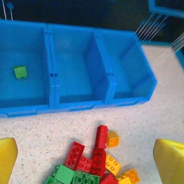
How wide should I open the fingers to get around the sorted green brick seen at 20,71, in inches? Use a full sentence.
For the sorted green brick seen at 20,71, the width is 1.4 inches.
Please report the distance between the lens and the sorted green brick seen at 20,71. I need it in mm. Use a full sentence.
Relative to the camera, the sorted green brick seen at 20,71 sits at a depth of 426 millimeters.
